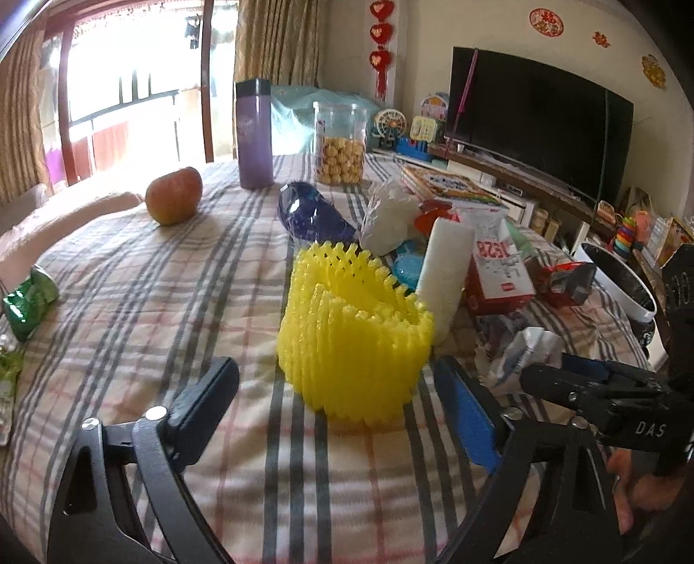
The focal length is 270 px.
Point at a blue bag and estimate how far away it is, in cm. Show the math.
Location: (312, 215)
Opposite edges: (293, 240), (331, 203)
Span in pixels = sqrt((331 - 293)**2 + (240 - 203)**2) = 53 px
Physical span ~ 4.7 cm
Distance from the camera = focal length * physical span / span in pixels = 270 * 4.7 / 53 = 23.9 cm
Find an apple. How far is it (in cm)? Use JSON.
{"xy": [174, 202], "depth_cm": 30.5}
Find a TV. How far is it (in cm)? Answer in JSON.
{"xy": [538, 130], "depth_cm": 100.9}
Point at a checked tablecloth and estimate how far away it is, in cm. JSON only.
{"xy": [130, 304], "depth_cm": 18.9}
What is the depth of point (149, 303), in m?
0.19
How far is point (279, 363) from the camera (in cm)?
16.6
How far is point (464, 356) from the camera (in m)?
0.18
